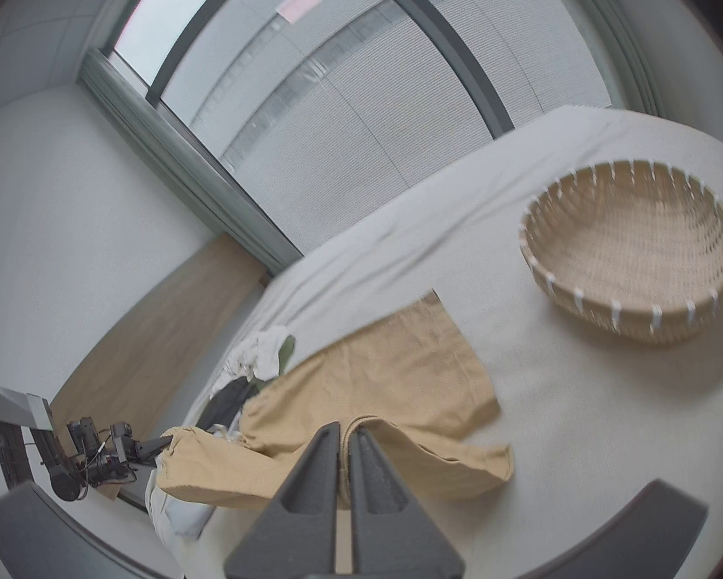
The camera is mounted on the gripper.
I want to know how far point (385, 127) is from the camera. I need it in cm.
about 103.1 cm
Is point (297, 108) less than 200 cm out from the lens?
yes
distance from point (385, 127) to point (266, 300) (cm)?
about 109.0 cm
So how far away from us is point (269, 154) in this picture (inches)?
about 45.9 in
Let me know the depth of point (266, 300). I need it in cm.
about 114.3 cm
